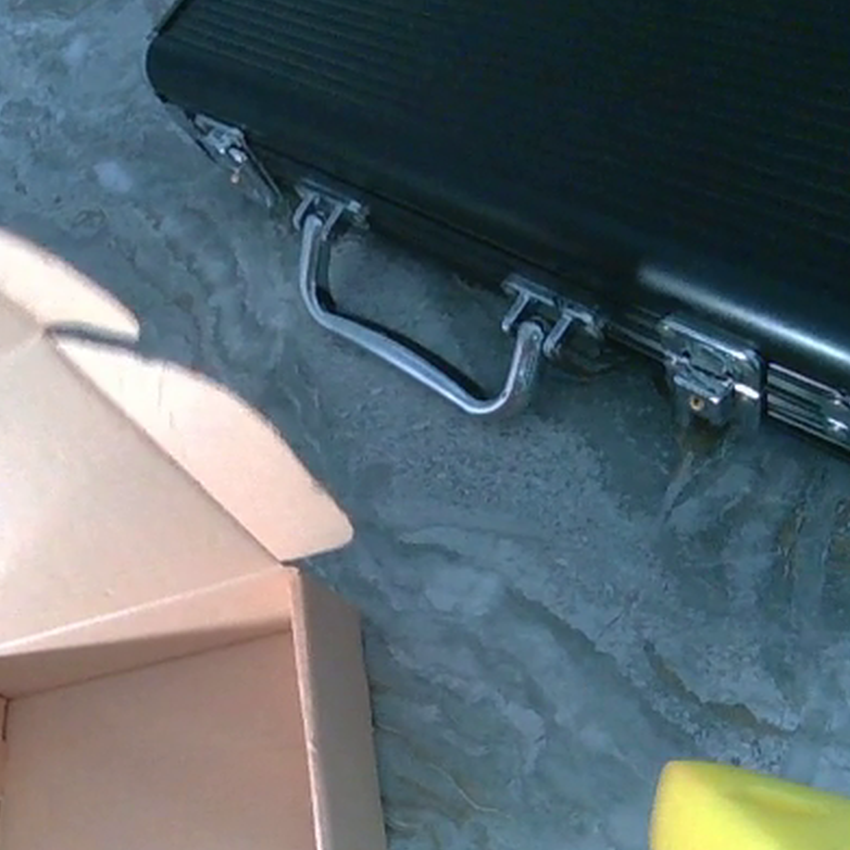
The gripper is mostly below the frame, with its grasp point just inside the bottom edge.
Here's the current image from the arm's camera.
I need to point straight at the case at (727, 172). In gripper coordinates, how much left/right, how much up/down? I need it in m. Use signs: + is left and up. (-0.097, 0.055)
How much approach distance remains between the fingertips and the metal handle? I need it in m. 0.239
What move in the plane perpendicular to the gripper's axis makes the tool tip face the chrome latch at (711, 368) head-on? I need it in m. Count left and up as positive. (-0.099, 0.009)
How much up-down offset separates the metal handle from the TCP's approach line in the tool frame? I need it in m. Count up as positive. 0.031
